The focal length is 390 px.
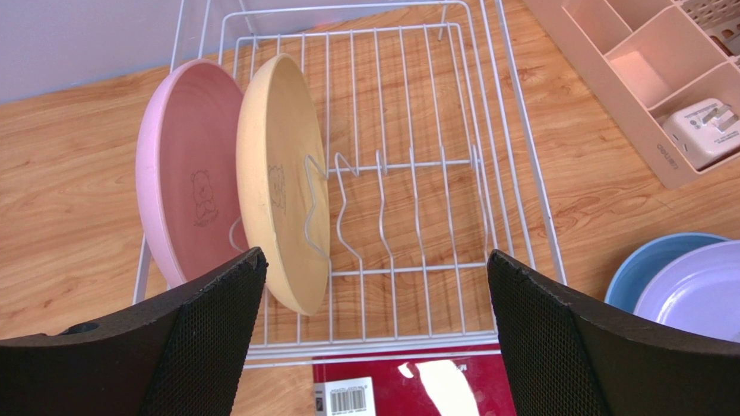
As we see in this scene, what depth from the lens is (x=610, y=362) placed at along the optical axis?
0.225ft

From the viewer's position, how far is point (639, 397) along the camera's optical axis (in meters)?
0.061

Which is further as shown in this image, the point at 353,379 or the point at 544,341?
the point at 353,379

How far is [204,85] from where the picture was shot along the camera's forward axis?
0.951 feet

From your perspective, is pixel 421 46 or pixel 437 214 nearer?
pixel 437 214

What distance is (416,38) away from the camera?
0.497 meters

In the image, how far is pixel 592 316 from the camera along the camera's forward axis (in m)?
0.082

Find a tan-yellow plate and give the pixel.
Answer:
(277, 189)

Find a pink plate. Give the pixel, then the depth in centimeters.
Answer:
(183, 198), 27.9 centimeters

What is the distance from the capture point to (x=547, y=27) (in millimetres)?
488

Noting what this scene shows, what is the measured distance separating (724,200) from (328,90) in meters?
0.460

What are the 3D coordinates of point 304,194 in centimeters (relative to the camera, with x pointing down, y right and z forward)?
(-1.3, -6.2, 36.6)

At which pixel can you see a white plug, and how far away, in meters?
(705, 132), 0.367 meters

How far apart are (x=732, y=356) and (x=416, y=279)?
344mm

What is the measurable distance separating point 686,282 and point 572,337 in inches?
15.23

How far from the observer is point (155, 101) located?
0.227 meters

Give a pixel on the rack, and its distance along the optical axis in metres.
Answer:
(420, 171), 0.429 metres

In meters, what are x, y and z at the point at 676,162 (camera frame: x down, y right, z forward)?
(-0.047, 0.317, 0.389)

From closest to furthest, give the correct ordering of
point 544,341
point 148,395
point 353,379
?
point 148,395, point 544,341, point 353,379

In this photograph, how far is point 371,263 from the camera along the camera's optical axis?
394 millimetres

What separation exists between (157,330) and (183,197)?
223mm
